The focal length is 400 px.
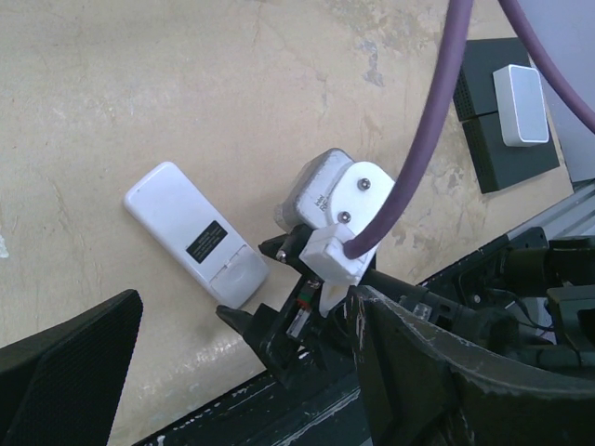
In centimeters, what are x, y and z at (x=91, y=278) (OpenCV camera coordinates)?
(-16.2, 4.3, 30.1)

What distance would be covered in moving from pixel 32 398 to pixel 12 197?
26.7 cm

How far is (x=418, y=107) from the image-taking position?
0.513m

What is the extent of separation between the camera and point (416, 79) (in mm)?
516

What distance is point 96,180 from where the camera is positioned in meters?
0.310

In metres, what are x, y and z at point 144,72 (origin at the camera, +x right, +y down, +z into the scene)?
(-0.134, -0.131, 0.340)

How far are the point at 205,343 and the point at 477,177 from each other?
16.58 inches

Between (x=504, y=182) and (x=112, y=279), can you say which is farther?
(x=504, y=182)

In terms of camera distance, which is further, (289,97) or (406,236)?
(406,236)

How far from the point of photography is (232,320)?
28.0 cm

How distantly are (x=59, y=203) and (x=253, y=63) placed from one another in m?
0.225

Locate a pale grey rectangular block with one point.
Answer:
(521, 102)

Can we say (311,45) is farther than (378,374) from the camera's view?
Yes

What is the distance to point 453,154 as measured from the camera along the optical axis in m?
0.537

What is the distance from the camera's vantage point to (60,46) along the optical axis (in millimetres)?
308

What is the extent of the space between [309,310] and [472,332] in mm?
87

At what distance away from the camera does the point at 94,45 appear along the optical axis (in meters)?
0.321

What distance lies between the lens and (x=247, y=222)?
1.231 feet
